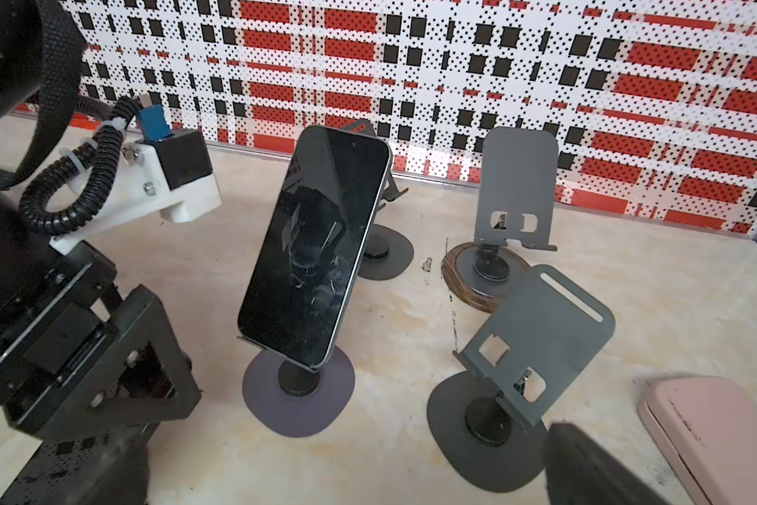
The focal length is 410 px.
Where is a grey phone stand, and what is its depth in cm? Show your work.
Pixel: (540, 337)
Endpoints: (461, 475), (572, 282)
Apparent span = √((572 - 461)² + (475 - 282)²) = 223 px
True span ≈ 14.2 cm
Depth = focal length · true span / apparent span = 410 · 14.2 / 223 = 26.1 cm
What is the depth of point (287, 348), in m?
0.26
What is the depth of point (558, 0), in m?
0.46
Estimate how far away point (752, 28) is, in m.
0.42
